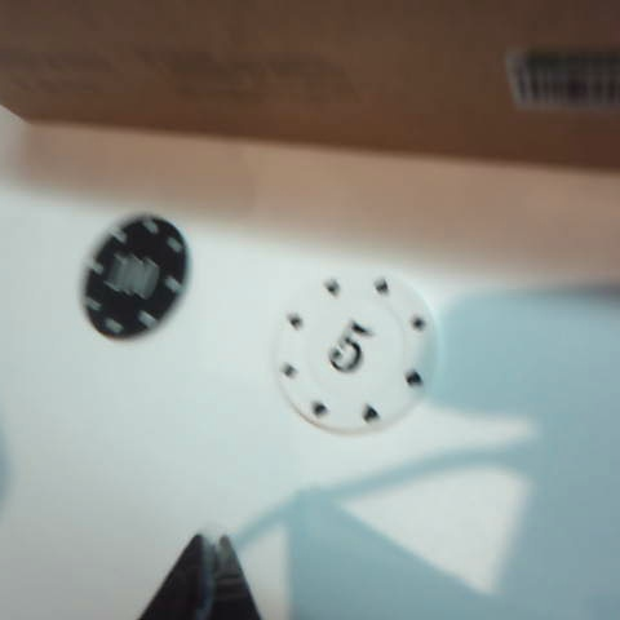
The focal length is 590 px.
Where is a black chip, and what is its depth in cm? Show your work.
Position in the image: (136, 274)
Opposite edges: (97, 330), (172, 226)
Apparent size = √((172 - 97)² + (330 - 226)²) = 128 px
Physical size ≈ 3.9 cm
Depth = focal length × physical size / apparent size = 590 × 3.9 / 128 = 18.0 cm
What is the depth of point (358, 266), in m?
0.143
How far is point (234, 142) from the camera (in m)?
0.172
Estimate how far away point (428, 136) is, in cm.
13.2
